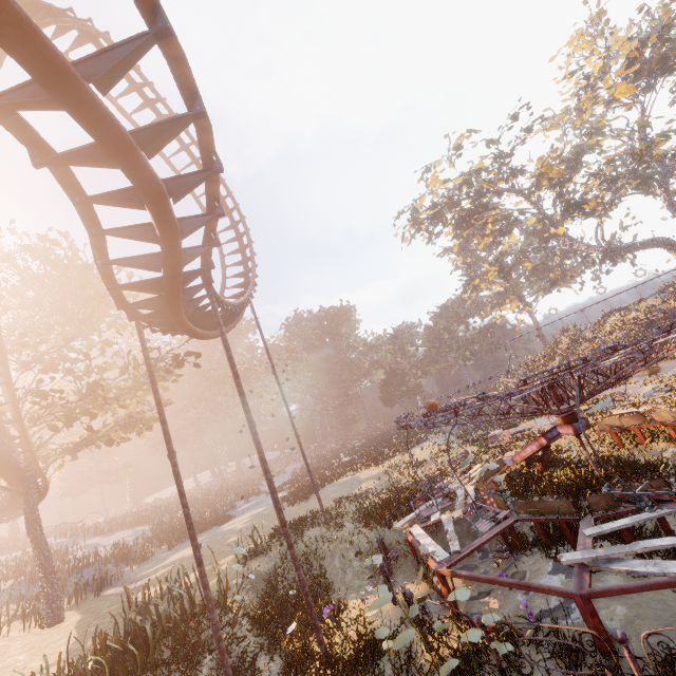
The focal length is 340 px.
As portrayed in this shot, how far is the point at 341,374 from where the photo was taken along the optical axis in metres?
69.1

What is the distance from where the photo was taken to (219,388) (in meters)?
62.2

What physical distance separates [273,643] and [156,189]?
1153 cm

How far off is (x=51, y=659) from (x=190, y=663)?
837 cm

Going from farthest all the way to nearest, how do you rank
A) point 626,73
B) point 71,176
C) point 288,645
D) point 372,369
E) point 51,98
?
point 372,369 → point 626,73 → point 288,645 → point 71,176 → point 51,98

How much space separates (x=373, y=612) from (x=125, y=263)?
7.51 metres

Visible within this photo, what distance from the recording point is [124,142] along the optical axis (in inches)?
153

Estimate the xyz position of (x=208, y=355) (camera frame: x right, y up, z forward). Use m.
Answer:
(-25.15, -3.39, 65.69)

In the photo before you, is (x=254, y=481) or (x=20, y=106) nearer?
(x=20, y=106)

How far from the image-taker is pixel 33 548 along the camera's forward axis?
15953 mm

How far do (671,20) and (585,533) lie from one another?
5002 centimetres

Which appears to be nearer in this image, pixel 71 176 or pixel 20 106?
pixel 20 106

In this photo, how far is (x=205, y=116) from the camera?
4.66 metres

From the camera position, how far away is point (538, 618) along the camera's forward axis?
256 inches

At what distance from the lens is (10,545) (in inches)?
1432

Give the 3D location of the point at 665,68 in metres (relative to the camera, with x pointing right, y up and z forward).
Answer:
(33.02, 27.17, 34.03)

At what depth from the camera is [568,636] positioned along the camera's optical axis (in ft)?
19.2

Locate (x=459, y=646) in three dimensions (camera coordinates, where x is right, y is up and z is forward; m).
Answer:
(2.49, -6.31, 6.90)

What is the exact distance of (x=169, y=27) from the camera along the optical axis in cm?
360

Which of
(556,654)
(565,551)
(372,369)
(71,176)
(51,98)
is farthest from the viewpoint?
(372,369)

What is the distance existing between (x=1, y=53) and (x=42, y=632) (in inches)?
866

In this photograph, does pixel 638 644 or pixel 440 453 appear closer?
pixel 638 644

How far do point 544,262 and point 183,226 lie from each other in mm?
63792
